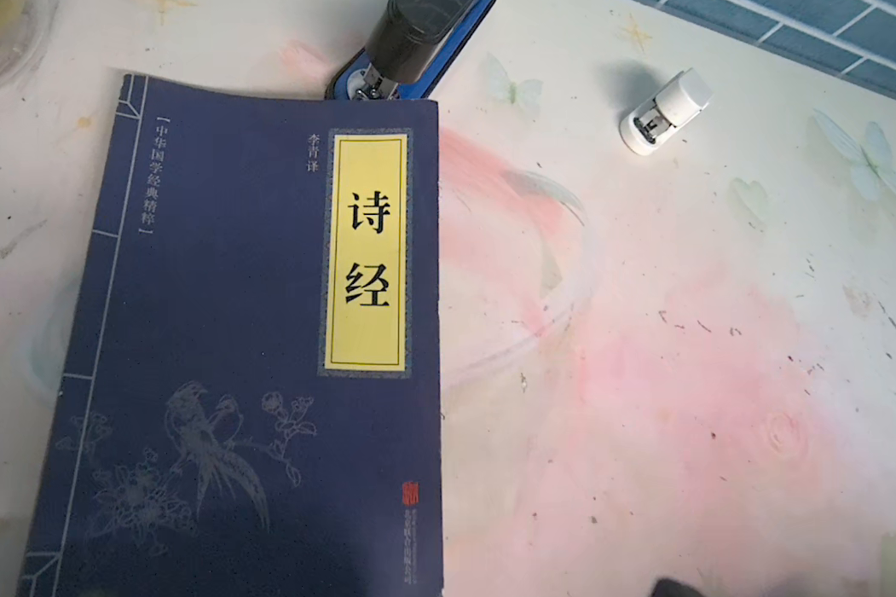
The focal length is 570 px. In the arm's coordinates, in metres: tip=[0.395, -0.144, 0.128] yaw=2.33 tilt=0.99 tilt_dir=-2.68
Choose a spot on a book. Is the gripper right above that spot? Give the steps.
Book: at (236, 497)
Where the gripper would land: (252, 587)
Offset right in the picture ≈ -0.008 m
Offset up in the picture ≈ 0.025 m
Picture right, in the arm's axes = (cos(yaw), sin(yaw)) = (cos(2.33), sin(2.33)) = (-0.688, 0.725)
Picture up, in the arm's axes = (-sin(yaw), cos(yaw)) = (-0.725, -0.688)
Move = offset right × picture right + offset up × picture up = -0.008 × (-0.688, 0.725) + 0.025 × (-0.725, -0.688) = (-0.013, -0.023) m
Goal = tip + move = (0.395, -0.144) + (-0.013, -0.023) = (0.382, -0.167) m
Distance to move = √((-0.013)² + (-0.023)²) = 0.026 m
Lined up (within 0.02 m)? 0.026 ≥ 0.02, so no
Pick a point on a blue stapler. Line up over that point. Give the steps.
Blue stapler: at (441, 3)
Where the gripper would land: (252, 587)
Offset right in the picture ≈ 0.048 m
Offset up in the picture ≈ 0.209 m
Picture right, in the arm's axes = (cos(yaw), sin(yaw)) = (cos(2.33), sin(2.33)) = (-0.688, 0.725)
Picture up, in the arm's axes = (-sin(yaw), cos(yaw)) = (-0.725, -0.688)
Move = offset right × picture right + offset up × picture up = 0.048 × (-0.688, 0.725) + 0.209 × (-0.725, -0.688) = (-0.185, -0.109) m
Goal = tip + move = (0.395, -0.144) + (-0.185, -0.109) = (0.210, -0.253) m
Distance to move = √((-0.185)² + (-0.109)²) = 0.215 m
Lined up already (within 0.02 m)? 0.215 ≥ 0.02, so no
